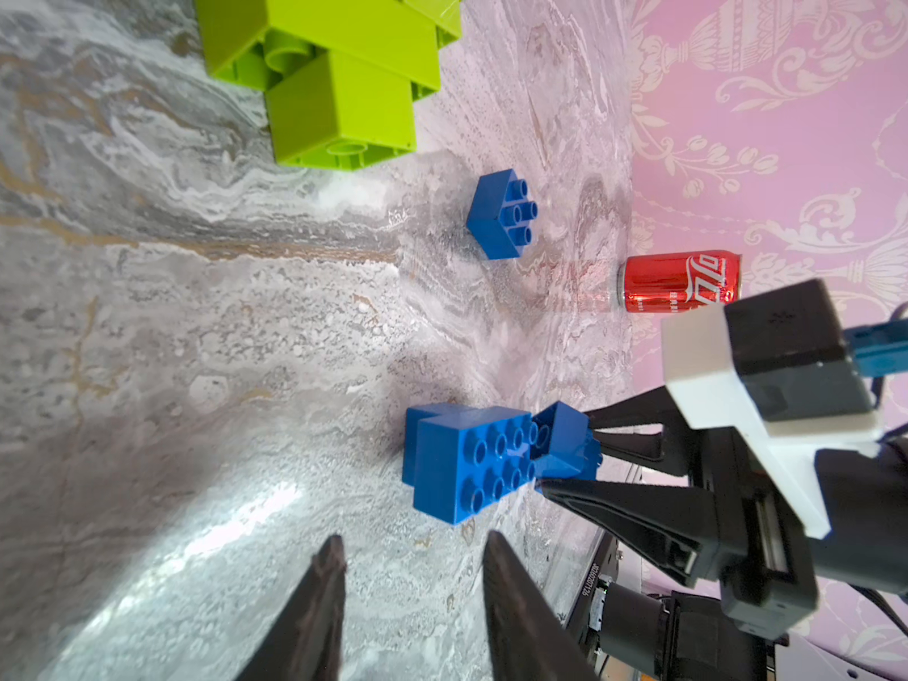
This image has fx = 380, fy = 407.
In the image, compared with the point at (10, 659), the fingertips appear higher.
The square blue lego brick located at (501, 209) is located 6.0 inches from the end effector's fingertips.
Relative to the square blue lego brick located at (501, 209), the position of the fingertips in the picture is lower.
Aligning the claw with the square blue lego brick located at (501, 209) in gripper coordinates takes 1.7 inches right and 2.1 inches up.
